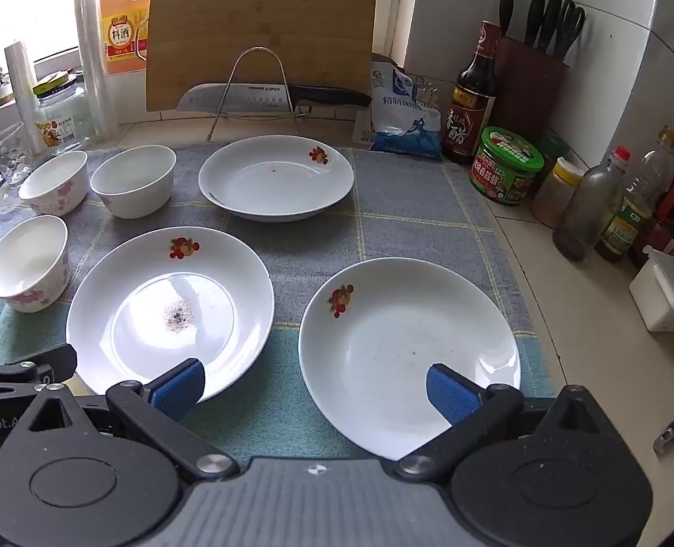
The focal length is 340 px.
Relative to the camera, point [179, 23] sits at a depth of 38.2 cm.
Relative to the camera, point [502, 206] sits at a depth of 46.2 cm.
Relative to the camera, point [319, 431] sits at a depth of 23.0 cm.
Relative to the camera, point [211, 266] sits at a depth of 30.5 cm.
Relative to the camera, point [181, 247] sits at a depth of 30.6 cm.
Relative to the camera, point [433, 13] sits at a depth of 43.2 cm.
